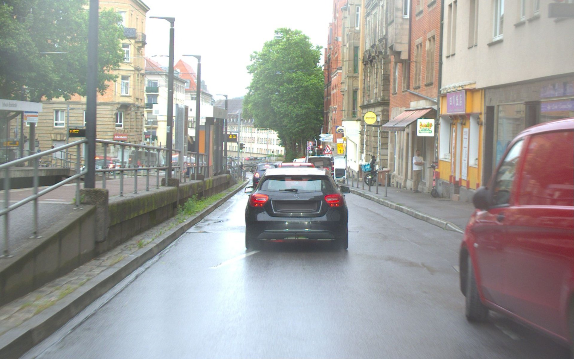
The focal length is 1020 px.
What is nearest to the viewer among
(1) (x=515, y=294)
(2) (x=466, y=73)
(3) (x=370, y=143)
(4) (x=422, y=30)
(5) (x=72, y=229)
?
(1) (x=515, y=294)

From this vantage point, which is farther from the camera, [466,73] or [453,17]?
[453,17]

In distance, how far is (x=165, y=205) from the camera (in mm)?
20243

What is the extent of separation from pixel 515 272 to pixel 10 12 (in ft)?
187

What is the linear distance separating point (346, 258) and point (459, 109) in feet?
70.8

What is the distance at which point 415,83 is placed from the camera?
51923 millimetres

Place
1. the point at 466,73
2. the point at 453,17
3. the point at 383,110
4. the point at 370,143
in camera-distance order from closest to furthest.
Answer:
the point at 466,73, the point at 453,17, the point at 383,110, the point at 370,143

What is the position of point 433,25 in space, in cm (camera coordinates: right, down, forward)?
(657, -658, 4530)

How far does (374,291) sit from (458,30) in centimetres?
2868

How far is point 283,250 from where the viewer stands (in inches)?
666

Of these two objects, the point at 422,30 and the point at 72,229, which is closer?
the point at 72,229

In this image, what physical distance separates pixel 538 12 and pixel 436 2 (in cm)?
1998

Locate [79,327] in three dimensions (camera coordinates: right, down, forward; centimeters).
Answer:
(-184, 134, 913)

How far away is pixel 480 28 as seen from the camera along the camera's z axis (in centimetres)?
3464

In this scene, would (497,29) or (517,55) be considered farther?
(497,29)

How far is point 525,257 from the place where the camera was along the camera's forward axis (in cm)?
786

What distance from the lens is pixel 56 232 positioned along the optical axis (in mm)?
11295

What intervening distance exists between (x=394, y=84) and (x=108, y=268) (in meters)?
50.4

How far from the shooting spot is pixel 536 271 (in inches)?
297

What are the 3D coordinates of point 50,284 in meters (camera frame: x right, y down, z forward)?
(-2.46, 1.13, 10.70)

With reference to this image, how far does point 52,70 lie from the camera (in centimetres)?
6327

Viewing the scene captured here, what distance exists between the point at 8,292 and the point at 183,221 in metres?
13.9

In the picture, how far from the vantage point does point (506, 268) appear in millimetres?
8525
